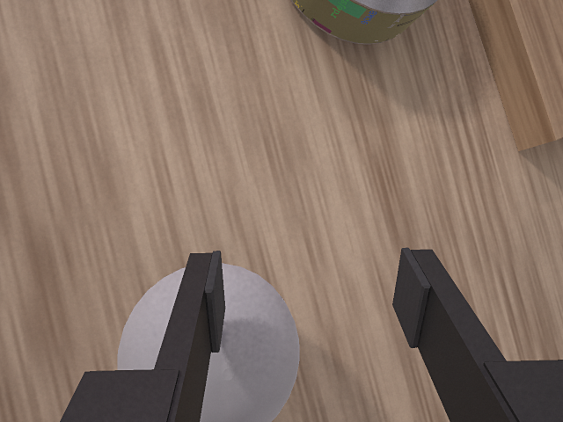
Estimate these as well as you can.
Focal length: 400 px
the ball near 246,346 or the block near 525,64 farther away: the block
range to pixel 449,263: 208 millimetres
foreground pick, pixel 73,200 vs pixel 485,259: pixel 73,200
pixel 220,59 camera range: 181 millimetres
